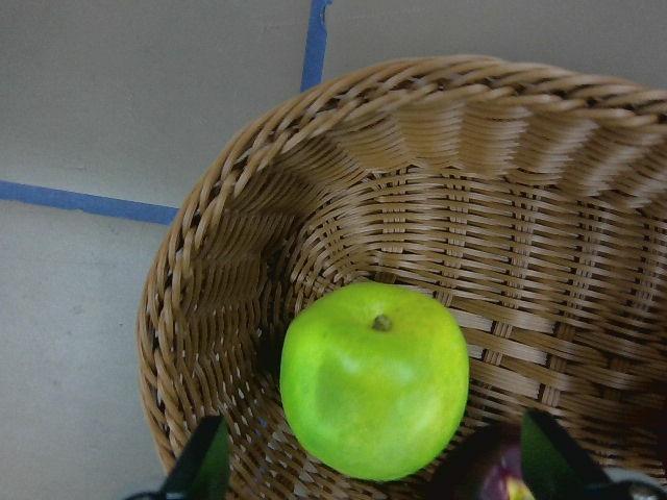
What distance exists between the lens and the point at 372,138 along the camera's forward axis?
0.20 m

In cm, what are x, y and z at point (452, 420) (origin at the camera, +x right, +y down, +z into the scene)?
(4.6, 7.1, 19.8)

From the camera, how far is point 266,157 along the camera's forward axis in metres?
0.18

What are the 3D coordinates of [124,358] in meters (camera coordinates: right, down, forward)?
(-0.120, 0.063, 0.269)

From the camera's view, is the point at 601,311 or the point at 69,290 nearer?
the point at 601,311

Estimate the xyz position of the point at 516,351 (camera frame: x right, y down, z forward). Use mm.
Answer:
(90, 54, 246)

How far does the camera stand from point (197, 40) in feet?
0.81

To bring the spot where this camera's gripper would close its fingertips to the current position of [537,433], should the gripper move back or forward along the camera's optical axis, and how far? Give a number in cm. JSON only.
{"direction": "back", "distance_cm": 2.6}

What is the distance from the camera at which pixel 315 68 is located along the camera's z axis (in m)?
0.24

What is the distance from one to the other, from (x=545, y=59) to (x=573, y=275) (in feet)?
0.35

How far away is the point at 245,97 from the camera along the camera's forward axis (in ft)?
0.81

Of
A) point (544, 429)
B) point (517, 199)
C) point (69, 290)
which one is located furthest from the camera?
point (69, 290)

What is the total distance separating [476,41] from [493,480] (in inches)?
8.10

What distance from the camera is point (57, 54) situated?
25.1 cm

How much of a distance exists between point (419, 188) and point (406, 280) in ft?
0.15

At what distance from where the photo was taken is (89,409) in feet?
0.90

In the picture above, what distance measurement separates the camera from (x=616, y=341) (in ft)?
0.80

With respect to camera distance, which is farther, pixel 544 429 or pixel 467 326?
pixel 467 326

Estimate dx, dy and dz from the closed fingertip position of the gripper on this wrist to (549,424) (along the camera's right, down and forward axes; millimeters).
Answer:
(48, -11, -26)

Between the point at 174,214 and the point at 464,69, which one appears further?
the point at 174,214

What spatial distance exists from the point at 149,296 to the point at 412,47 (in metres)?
0.17

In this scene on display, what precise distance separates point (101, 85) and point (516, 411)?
27.3 cm

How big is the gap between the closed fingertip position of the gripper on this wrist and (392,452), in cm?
3.8

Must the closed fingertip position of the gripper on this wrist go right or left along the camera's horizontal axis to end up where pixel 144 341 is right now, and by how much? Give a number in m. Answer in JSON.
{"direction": "left", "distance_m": 0.088}

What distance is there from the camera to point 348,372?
0.19 meters

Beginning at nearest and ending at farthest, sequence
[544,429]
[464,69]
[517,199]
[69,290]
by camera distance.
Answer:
[544,429]
[464,69]
[517,199]
[69,290]

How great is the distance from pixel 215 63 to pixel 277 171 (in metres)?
0.09
